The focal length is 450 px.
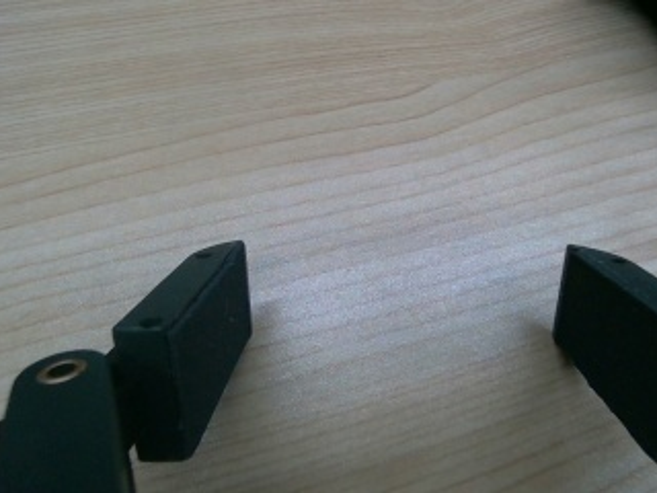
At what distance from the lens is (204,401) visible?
74mm

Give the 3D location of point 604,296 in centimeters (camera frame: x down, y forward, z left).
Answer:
(0.8, 7.0, -4.6)

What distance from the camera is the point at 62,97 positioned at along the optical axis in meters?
0.150

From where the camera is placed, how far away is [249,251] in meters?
0.121

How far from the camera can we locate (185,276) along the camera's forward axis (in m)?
0.080

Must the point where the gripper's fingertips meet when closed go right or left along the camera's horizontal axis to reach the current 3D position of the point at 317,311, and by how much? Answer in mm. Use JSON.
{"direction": "left", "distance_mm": 21}

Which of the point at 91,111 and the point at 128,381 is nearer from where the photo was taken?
the point at 128,381

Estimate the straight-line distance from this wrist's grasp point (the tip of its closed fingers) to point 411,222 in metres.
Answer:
0.018

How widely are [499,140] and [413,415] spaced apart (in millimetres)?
86

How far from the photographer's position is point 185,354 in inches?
2.67

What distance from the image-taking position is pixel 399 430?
0.323ft

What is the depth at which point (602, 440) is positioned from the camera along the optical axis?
9.4cm

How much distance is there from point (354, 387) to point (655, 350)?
62 mm

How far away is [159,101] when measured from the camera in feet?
0.484

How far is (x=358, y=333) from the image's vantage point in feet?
0.359

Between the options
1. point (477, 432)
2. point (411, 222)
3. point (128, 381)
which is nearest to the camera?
point (128, 381)

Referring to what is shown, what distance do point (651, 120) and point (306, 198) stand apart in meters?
0.113

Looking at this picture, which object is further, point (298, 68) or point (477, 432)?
point (298, 68)

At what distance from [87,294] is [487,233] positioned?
10.6cm

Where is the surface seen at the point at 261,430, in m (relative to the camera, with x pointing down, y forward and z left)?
(0.041, 0.100, 0.015)

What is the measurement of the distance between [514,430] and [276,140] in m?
0.102

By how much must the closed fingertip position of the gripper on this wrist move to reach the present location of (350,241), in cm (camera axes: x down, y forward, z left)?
(-0.9, 0.9, 1.2)

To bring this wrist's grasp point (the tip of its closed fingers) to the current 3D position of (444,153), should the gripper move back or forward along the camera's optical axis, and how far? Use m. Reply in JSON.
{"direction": "forward", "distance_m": 0.021}

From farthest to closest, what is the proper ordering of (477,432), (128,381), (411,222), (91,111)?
(91,111) > (411,222) > (477,432) > (128,381)

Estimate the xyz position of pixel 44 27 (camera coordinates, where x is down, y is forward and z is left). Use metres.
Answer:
(-0.079, 0.167, 0.102)

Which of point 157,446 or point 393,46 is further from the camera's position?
point 393,46

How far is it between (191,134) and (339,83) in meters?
0.050
